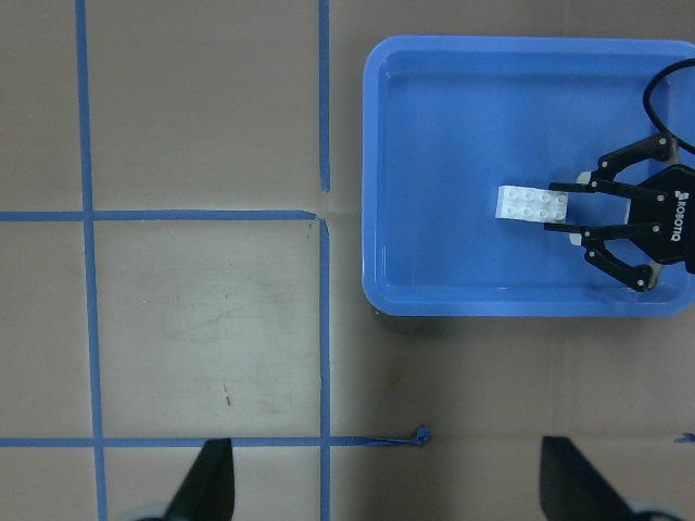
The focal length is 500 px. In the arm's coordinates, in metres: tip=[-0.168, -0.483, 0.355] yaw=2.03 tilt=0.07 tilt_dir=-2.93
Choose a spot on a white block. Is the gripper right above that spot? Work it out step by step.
White block: at (534, 205)
Going straight down, the gripper lands at: (359, 303)
Error right in the image ≈ 0.173 m
Error up in the image ≈ 0.096 m
Image right, in the arm's axes = (cos(yaw), sin(yaw)) = (cos(2.03), sin(2.03)) = (-0.443, 0.896)
Image up, in the arm's axes = (-sin(yaw), cos(yaw)) = (-0.896, -0.443)
Move = error right · image right + error up · image up = 0.173 · (-0.443, 0.896) + 0.096 · (-0.896, -0.443) = (-0.163, 0.112) m
Goal = tip + move = (-0.168, -0.483) + (-0.163, 0.112) = (-0.331, -0.371) m
Length of the move = √((-0.163)² + 0.112²) = 0.198 m
Lined up (within 0.02 m)? 0.198 ≥ 0.02, so no
